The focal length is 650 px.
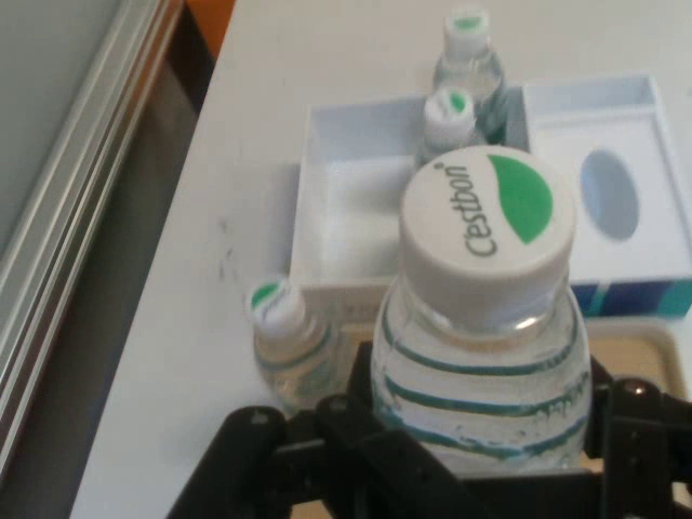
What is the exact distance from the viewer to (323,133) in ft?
2.046

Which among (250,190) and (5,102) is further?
(5,102)

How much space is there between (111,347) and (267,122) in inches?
16.51

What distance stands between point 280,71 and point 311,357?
1.498ft

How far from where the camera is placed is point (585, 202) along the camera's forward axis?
1.642 ft

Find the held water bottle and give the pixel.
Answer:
(481, 315)

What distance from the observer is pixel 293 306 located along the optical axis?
36.1cm

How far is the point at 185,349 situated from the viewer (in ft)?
1.885

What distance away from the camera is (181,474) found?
51.6 centimetres

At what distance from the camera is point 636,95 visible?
0.577 meters

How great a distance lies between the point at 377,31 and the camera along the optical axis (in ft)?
2.481

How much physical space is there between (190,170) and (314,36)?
0.226 metres

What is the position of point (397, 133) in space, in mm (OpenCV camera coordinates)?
(48, -120, 623)

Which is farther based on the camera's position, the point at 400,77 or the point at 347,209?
the point at 400,77

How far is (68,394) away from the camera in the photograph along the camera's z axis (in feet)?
2.666

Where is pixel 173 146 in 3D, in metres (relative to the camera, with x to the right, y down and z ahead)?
(-0.304, -0.198, 1.154)

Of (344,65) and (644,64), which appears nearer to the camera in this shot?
(644,64)

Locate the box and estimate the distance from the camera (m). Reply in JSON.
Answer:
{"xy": [346, 216], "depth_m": 0.620}

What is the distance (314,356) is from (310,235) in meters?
0.197
